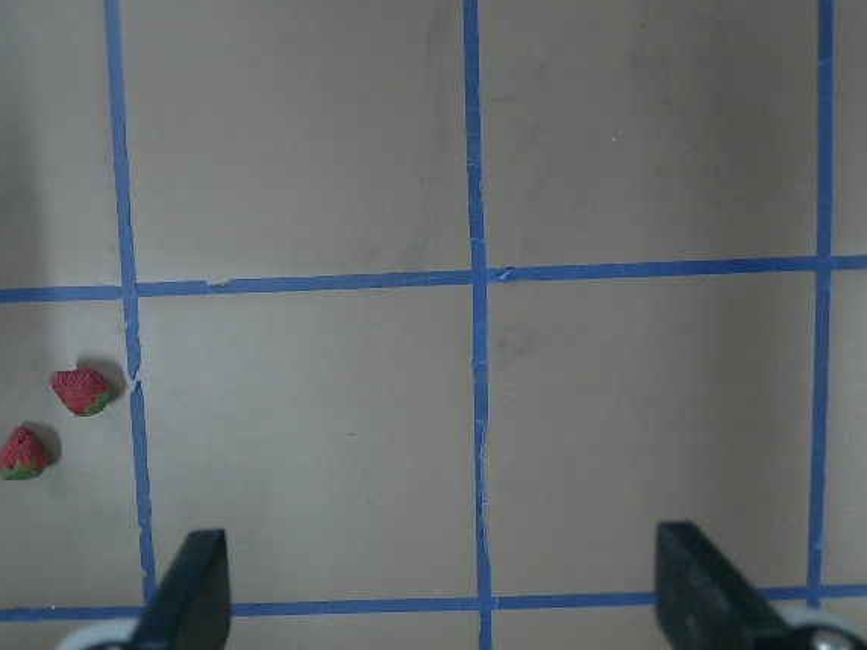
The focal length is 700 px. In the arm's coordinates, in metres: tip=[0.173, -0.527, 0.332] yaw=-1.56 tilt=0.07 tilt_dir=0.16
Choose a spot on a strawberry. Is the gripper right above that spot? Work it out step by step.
Strawberry: pixel (81, 388)
Where the gripper would land: (412, 357)
Offset right in the picture ≈ -0.222 m
Offset up in the picture ≈ -0.013 m
Picture right, in the arm's axes = (cos(yaw), sin(yaw)) = (cos(-1.56), sin(-1.56)) = (0.011, -1.000)
Picture up, in the arm's axes = (-sin(yaw), cos(yaw)) = (1.000, 0.011)
Move = offset right × picture right + offset up × picture up = -0.222 × (0.011, -1.000) + (-0.013) × (1.000, 0.011) = (-0.015, 0.222) m
Target = tip + move = (0.173, -0.527) + (-0.015, 0.222) = (0.158, -0.305) m
Distance to move = √((-0.015)² + 0.222²) = 0.223 m
Lined up (within 0.02 m)? 0.223 ≥ 0.02, so no
